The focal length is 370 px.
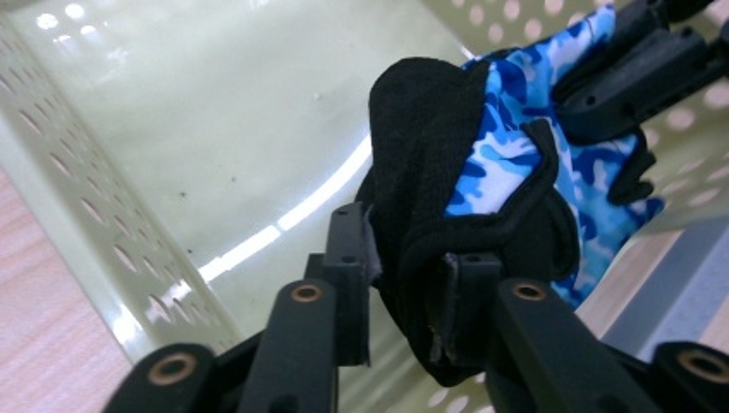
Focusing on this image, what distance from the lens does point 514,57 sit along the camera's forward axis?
0.096 m

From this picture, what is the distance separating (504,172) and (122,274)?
0.087m

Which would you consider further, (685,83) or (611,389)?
(685,83)

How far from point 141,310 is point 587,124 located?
0.445 feet

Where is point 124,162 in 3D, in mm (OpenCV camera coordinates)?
(-105, -19, 162)

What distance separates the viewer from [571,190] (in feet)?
0.396

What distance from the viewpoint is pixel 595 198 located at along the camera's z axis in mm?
129

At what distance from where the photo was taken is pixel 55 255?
151 mm

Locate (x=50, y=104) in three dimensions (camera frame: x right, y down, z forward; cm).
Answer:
(-11.2, -3.6, 13.2)

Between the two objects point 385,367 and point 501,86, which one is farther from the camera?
point 385,367

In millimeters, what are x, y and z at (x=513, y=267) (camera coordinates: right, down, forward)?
(34, 14, 83)

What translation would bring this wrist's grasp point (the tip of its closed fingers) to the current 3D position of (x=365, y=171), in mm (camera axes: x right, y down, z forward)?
(-9, -24, 71)

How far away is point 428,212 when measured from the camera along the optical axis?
0.272ft

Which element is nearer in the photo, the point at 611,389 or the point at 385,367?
the point at 611,389

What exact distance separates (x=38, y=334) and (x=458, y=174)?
16.6 cm

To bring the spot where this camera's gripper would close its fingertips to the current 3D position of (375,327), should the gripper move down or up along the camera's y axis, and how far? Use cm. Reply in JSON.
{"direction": "down", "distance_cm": 4.6}

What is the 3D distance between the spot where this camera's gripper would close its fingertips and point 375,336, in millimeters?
68

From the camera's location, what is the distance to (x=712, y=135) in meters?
0.151

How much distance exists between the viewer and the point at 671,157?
6.43 inches

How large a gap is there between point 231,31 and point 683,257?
0.216 meters

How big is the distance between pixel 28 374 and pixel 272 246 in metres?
0.098

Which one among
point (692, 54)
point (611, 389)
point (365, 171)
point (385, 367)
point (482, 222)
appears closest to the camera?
point (611, 389)

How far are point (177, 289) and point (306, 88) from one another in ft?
0.421

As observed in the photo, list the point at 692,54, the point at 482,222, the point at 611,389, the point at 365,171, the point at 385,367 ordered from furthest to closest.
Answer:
the point at 365,171, the point at 385,367, the point at 692,54, the point at 482,222, the point at 611,389

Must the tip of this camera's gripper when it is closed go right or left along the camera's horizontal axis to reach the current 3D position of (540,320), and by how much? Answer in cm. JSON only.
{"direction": "right", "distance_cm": 1.8}

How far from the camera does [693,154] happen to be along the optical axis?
154 mm

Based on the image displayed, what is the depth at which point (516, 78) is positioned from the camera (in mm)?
96
